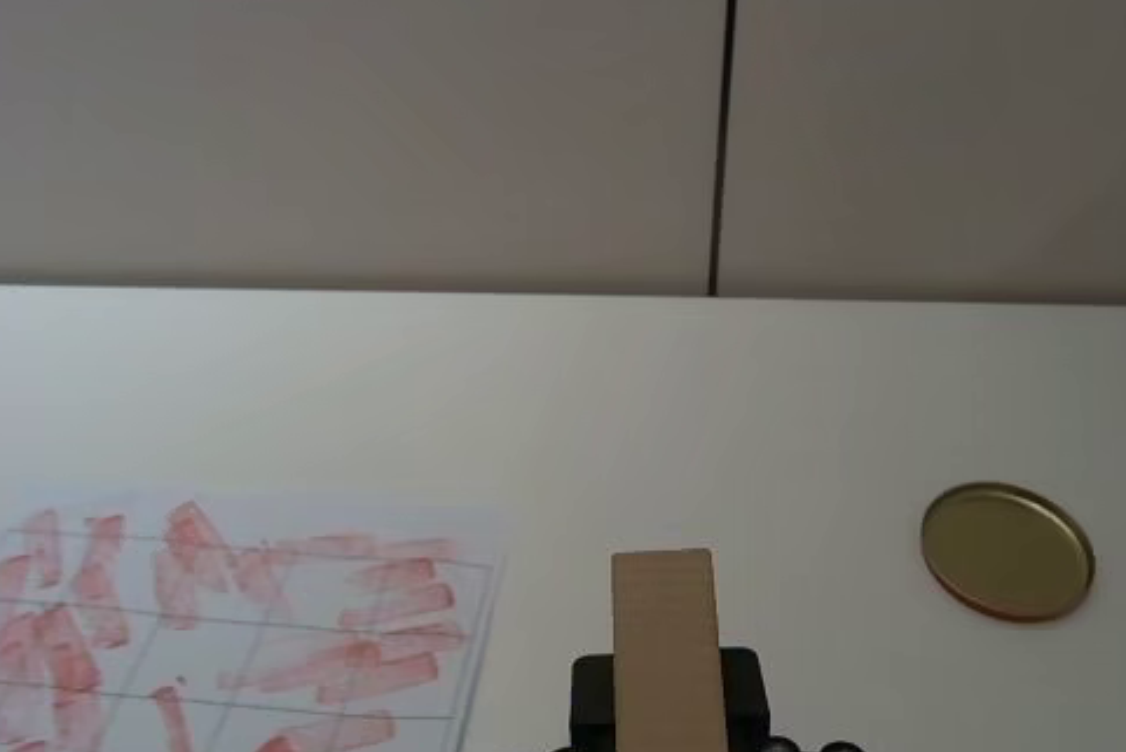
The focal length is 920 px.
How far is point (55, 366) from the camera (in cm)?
44.8
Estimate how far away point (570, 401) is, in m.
0.441
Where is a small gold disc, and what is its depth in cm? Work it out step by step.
Location: (1005, 549)
Opposite edges: (928, 513), (1085, 591)
Span in the image = sqrt((1085 - 928)**2 + (591 - 513)**2) = 175 px
True span ~ 7.0 cm
Distance = focal length * true span / span in the image = 920 * 7.0 / 175 = 36.8 cm
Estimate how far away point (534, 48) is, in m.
0.409
